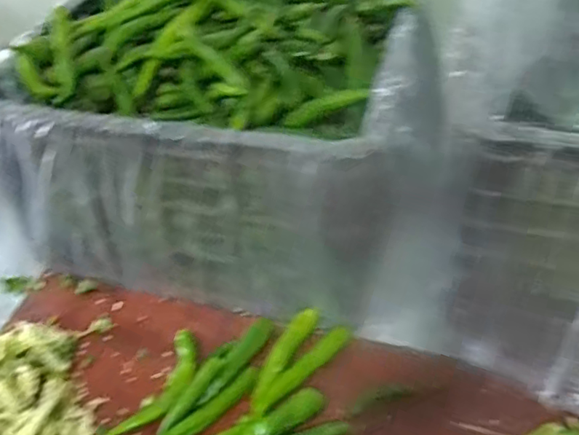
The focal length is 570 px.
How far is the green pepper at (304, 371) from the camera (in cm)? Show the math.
Edges: (256, 410), (348, 329)
Actual span ~ 12.7 cm
Span in pixels = sqrt((348 - 256)**2 + (410 - 329)**2) = 123 px
Depth = focal length * actual span / span in pixels = 570 * 12.7 / 123 = 58.9 cm
